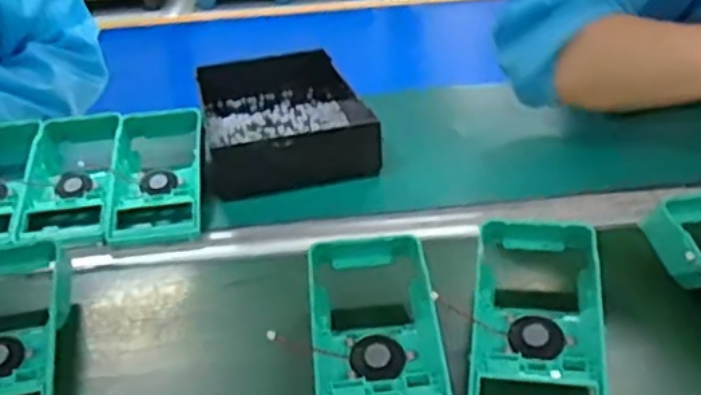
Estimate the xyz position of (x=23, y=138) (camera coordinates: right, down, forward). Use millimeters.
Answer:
(-327, -59, 776)

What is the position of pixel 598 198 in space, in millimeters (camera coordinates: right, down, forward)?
(216, 1, 684)

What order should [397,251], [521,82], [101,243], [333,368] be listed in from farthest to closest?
[521,82], [101,243], [397,251], [333,368]

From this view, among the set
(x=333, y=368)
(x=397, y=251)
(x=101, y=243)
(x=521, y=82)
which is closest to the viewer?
(x=333, y=368)

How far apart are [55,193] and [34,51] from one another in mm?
349

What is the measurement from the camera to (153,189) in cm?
70.3

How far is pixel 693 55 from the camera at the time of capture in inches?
27.11

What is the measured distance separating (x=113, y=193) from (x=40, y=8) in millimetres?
411

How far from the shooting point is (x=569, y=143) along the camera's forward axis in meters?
0.836

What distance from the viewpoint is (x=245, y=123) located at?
0.860 metres

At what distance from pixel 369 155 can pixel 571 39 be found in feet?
0.705

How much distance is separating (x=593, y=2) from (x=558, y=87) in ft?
0.272

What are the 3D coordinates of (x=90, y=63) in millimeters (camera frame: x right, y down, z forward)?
(-346, -178, 1030)

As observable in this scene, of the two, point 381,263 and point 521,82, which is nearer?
point 381,263

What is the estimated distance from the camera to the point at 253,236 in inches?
26.35

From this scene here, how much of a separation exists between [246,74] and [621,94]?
0.414 meters

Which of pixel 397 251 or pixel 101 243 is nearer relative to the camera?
pixel 397 251

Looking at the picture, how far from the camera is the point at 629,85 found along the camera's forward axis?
71.1 cm

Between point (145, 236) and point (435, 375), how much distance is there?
300mm

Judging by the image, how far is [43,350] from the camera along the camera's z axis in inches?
20.44

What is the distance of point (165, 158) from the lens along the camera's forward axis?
82.3 centimetres

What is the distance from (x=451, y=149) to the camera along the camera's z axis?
2.691 ft

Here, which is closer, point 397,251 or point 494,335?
point 494,335
